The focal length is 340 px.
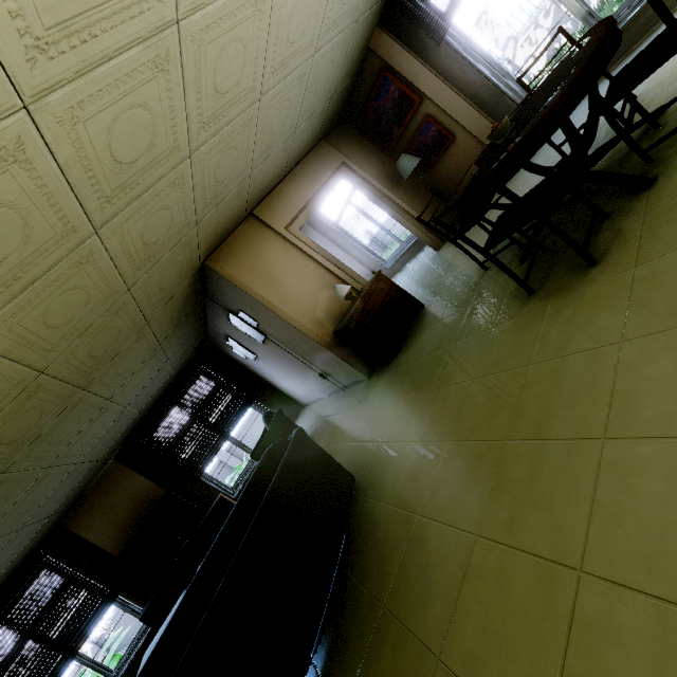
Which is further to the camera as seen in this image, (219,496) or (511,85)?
(219,496)

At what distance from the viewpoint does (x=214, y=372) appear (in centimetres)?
794

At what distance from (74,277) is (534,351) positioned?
10.6 feet

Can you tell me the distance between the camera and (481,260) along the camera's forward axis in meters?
3.83

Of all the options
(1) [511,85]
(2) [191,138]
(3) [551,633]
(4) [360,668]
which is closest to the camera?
(3) [551,633]

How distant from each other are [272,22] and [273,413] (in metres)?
4.72

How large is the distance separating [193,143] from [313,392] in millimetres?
5067

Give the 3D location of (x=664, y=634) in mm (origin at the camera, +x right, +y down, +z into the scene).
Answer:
(857, 776, 889)

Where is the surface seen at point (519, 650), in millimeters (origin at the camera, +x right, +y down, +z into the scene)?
(618, 1061, 1153)

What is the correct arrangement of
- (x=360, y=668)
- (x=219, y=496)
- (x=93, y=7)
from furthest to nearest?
(x=219, y=496) > (x=360, y=668) > (x=93, y=7)

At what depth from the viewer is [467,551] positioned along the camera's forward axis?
1587 millimetres

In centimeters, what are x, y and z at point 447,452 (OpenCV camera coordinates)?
(71, 73, 219)

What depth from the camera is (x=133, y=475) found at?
22.4 ft

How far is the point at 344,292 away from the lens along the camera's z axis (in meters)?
4.61

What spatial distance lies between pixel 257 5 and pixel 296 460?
3.36 m

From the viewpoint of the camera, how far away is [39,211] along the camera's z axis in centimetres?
191

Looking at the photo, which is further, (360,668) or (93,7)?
(360,668)

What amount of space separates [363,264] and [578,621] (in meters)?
8.59

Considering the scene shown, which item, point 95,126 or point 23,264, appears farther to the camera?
point 23,264

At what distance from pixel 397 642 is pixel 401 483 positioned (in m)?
0.93

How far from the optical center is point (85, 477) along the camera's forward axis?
6039mm

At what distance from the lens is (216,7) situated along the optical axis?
2111 mm

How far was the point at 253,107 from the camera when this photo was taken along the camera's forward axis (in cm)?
323
